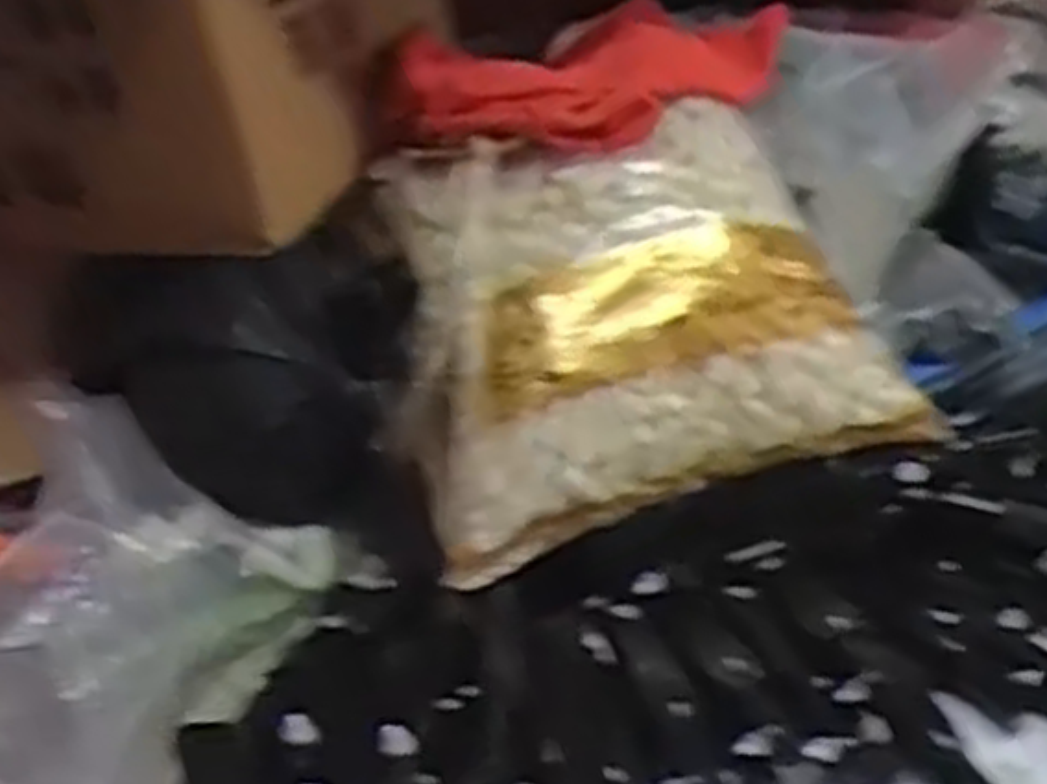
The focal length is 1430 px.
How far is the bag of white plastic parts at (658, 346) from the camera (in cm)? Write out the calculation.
Edges: (446, 581), (940, 418)
True size ~ 24.6 cm
Size in the image = sqrt((940 - 446)**2 + (581 - 418)**2) = 520 px
Depth = focal length * true size / size in the image = 1430 * 24.6 / 520 = 67.7 cm
